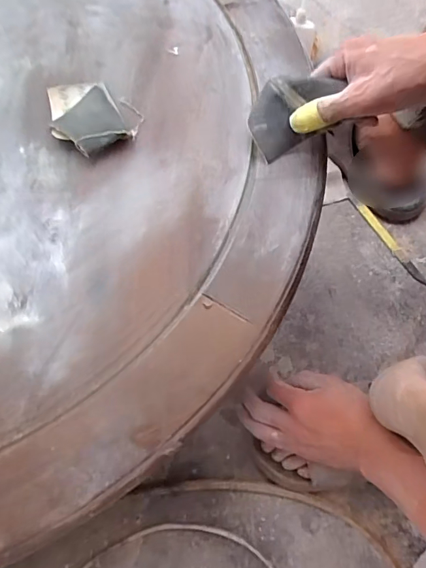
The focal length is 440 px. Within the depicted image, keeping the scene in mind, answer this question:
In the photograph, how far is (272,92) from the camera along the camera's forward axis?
1.256 ft

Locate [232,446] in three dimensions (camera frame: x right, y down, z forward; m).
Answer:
(0.028, 0.199, 0.534)

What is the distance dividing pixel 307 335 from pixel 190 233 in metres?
0.268

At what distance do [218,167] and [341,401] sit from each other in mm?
267

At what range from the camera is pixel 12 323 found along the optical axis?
1.193 feet

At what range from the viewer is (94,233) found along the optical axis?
0.389 metres

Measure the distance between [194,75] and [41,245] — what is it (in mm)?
226

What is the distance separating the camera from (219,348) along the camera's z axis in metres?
0.347

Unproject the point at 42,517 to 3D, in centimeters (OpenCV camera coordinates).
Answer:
(-11.2, 15.8, 31.2)

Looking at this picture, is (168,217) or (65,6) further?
(65,6)

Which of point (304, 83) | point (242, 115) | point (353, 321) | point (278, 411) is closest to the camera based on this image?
point (304, 83)

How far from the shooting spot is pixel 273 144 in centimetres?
39.3

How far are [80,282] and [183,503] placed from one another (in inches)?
11.89

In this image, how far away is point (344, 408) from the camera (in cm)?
43.7

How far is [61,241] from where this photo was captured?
38.7 cm

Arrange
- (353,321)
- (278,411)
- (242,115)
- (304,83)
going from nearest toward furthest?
(304,83) → (242,115) → (278,411) → (353,321)

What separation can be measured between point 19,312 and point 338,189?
484mm

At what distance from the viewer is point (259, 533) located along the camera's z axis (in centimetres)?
50.1

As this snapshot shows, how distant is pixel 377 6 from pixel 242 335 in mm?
767

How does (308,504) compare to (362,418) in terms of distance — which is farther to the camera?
(308,504)

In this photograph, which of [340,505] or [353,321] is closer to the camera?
[340,505]

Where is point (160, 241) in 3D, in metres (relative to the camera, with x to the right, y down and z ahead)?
(-0.042, -0.036, 0.381)

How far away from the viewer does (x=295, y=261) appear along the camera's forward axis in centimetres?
36.8
